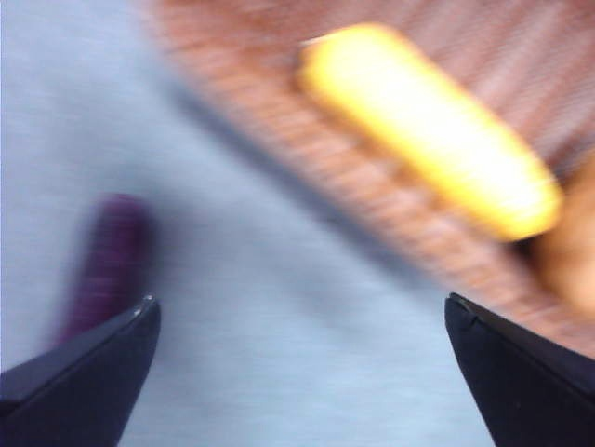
- Is the woven basket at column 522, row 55 positioned to the left or right of the gripper in this frame?
A) left
B) right
- B
- Am I supposed to move up or down in my camera frame to point at the woven basket?
A) down
B) up
- B
- What's the forward offset of the woven basket from the fingertips along the tool axis?
A) 30 cm
B) 9 cm
C) 17 cm
- C
